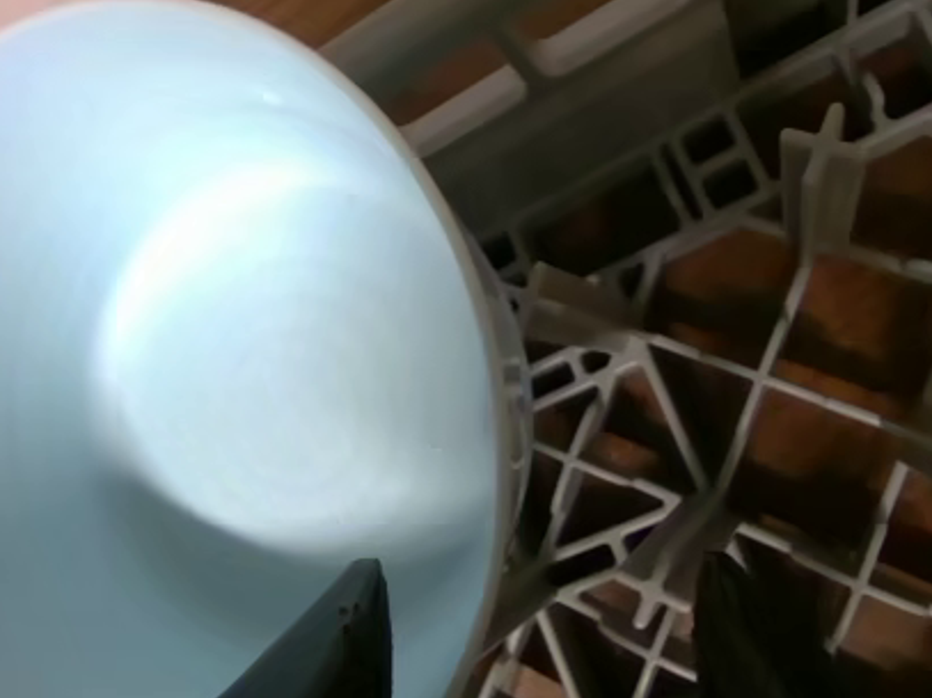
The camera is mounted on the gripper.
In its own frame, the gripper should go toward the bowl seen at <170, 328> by 75 mm left and 14 mm up.
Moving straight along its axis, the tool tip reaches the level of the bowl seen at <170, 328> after 62 mm.
